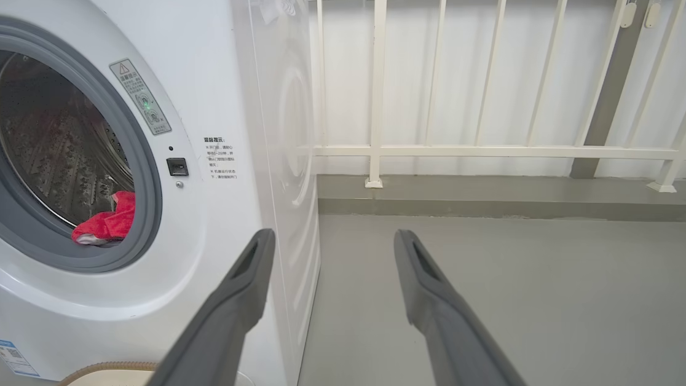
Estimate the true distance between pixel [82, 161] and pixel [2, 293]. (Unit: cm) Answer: 28.7 cm.
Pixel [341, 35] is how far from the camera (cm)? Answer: 100.3 cm.
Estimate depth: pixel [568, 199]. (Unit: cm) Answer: 107.8 cm.
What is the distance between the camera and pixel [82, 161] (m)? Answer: 0.594 m.
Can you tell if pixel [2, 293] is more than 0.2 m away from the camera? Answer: Yes.
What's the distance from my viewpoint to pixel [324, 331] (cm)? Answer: 65.6 cm.
